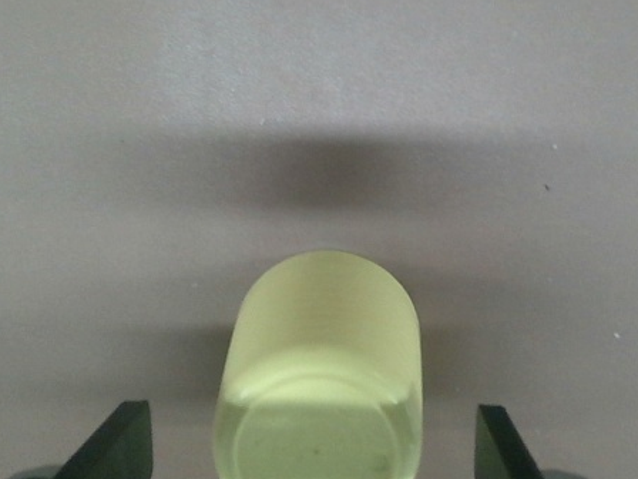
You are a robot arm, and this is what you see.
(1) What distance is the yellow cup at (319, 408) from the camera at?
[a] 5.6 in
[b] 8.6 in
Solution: a
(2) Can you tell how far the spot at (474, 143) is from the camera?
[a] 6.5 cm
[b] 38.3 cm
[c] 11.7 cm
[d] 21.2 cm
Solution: d
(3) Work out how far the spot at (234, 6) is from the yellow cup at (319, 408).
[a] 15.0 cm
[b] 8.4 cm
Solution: a
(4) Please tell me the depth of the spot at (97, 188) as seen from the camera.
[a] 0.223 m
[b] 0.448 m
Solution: a
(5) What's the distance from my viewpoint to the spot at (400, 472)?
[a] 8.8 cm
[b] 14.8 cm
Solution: b
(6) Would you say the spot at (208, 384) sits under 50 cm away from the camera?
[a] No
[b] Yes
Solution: b
